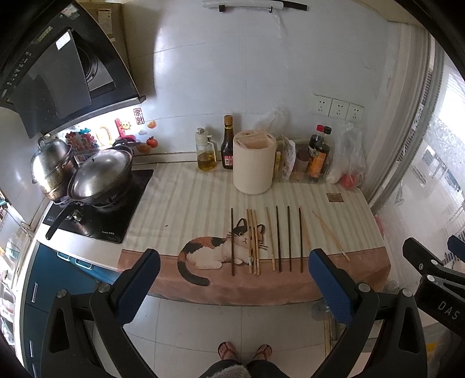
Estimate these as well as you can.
(1) If the image were mistakenly rotated a full 360 degrees, which side of centre would the lidded wok land on, left or right?
Solution: left
(2) Would turning the camera right swing it away from or toward the lidded wok?
Solution: away from
